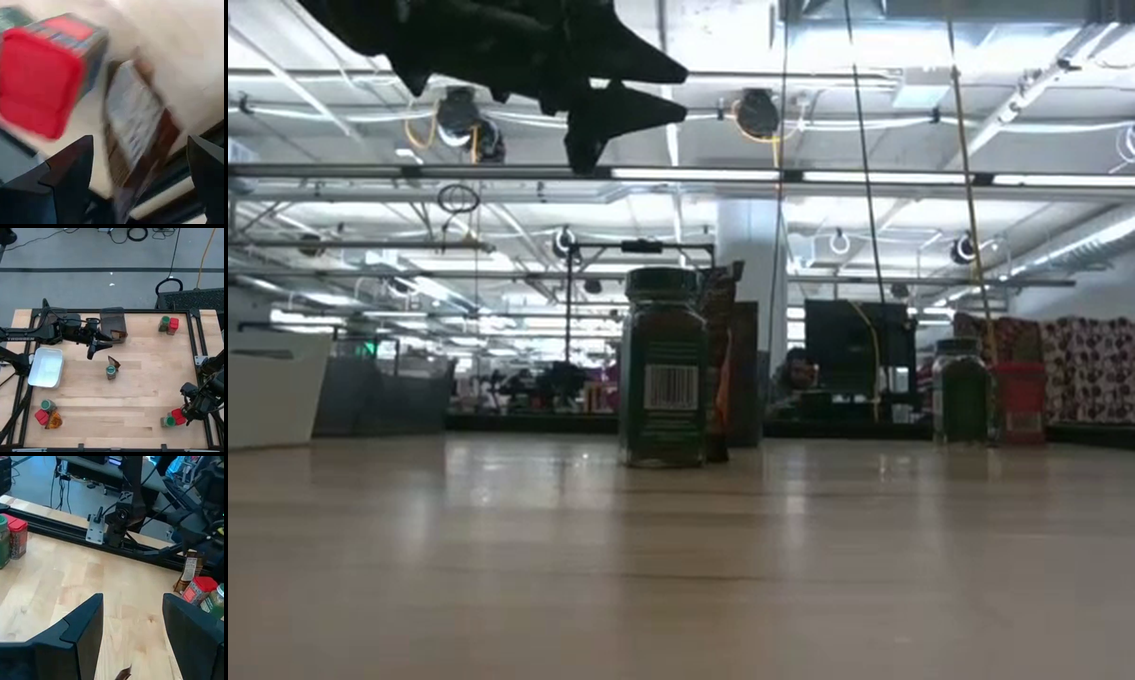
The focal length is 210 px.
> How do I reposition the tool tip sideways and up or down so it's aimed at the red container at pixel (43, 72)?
left 54 millimetres; up 31 millimetres
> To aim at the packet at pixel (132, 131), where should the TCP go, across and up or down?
left 4 millimetres; up 1 millimetre
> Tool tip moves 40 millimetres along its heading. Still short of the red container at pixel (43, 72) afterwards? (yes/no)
no
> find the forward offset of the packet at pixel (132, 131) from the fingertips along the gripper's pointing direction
10 millimetres
